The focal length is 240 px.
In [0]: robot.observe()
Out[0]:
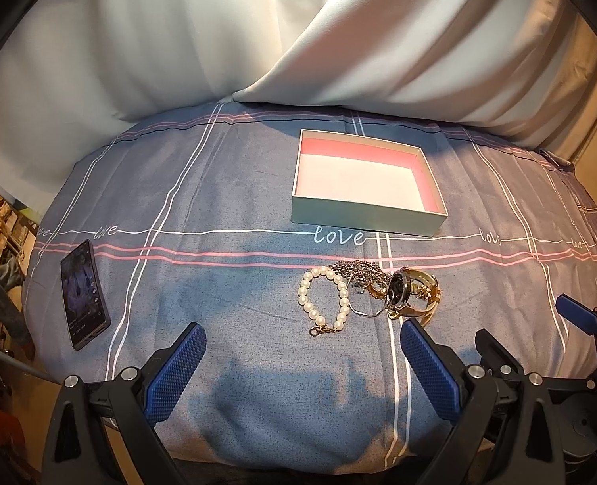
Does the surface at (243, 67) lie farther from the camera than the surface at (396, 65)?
Yes
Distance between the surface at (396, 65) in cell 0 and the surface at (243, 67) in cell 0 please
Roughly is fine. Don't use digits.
Twelve inches
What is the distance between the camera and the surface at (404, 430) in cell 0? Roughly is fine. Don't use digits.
Six inches
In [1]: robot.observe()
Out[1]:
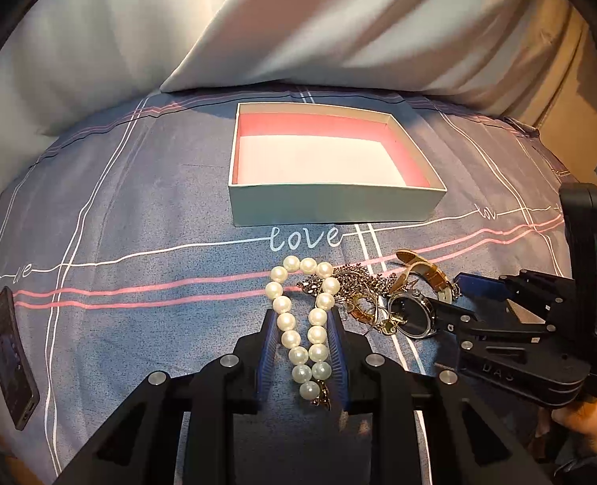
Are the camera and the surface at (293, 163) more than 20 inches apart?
No
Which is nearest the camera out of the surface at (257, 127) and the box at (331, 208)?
The box at (331, 208)
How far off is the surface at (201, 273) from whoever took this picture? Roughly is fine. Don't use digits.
Seven inches
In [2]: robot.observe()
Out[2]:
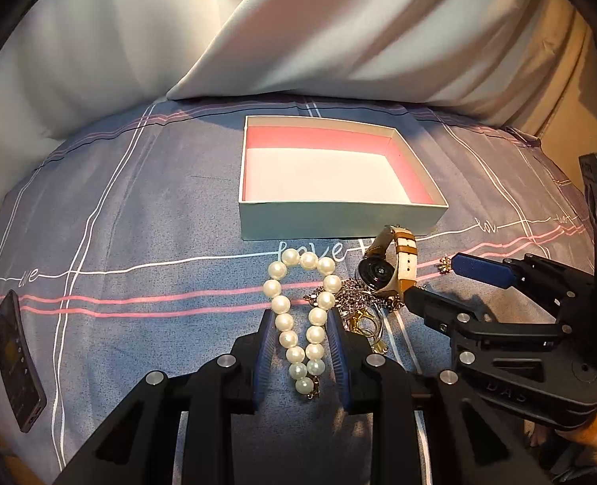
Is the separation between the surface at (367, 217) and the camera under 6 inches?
No
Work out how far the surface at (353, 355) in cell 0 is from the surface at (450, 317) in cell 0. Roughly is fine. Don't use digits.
Five inches
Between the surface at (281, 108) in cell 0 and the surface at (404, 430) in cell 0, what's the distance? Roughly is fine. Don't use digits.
Twenty-three inches
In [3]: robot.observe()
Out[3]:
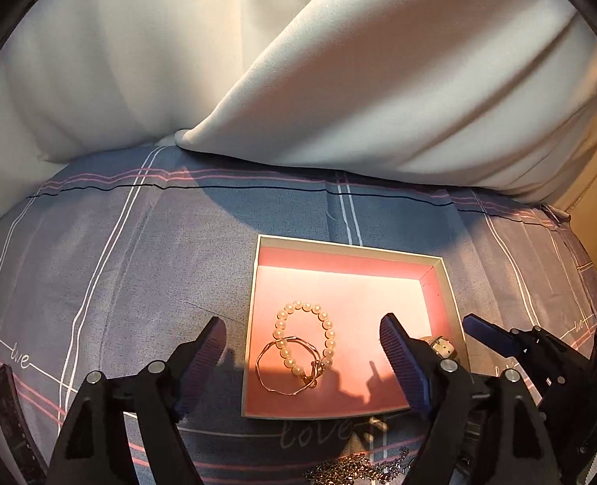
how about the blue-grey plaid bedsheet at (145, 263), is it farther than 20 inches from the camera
No
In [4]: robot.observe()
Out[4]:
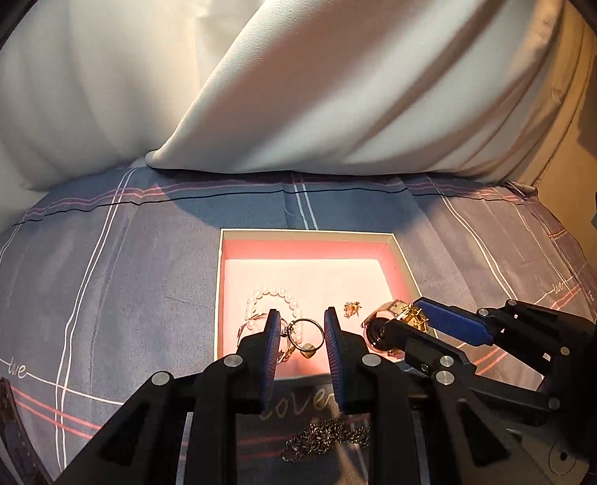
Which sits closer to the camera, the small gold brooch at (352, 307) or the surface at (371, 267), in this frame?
The small gold brooch at (352, 307)
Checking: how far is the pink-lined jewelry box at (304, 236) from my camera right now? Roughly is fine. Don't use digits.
Ten inches
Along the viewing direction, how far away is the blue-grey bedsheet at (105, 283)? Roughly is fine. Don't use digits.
Nine inches
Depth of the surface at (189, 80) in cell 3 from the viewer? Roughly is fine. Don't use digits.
Nine inches
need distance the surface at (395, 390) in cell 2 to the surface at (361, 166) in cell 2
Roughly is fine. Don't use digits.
Eleven inches
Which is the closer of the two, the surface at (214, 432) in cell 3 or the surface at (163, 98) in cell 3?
The surface at (214, 432) in cell 3
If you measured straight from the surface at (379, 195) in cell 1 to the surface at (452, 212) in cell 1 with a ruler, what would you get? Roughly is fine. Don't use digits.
Five inches
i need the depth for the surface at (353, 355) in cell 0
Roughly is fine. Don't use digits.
Eight inches
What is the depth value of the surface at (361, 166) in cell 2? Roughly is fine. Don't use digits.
Twelve inches
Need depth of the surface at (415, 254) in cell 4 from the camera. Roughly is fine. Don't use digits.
Thirteen inches
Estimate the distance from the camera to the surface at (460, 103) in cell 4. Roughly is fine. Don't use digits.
Ten inches
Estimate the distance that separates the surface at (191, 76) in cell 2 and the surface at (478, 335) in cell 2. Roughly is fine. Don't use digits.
Seventeen inches
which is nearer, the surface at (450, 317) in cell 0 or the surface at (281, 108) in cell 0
The surface at (450, 317) in cell 0
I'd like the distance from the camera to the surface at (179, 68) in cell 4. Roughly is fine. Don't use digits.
Nine inches
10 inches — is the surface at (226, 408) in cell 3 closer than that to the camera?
Yes
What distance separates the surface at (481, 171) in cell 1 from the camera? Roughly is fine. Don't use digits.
Twelve inches
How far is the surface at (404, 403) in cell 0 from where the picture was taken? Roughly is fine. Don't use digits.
Seven inches
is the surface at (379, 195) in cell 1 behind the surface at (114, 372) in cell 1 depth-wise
Yes
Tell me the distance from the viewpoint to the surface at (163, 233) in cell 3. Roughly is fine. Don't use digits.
Ten inches
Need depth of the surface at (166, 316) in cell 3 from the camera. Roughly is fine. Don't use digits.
Eight inches
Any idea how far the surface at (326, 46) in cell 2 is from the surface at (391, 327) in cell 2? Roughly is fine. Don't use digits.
Fourteen inches
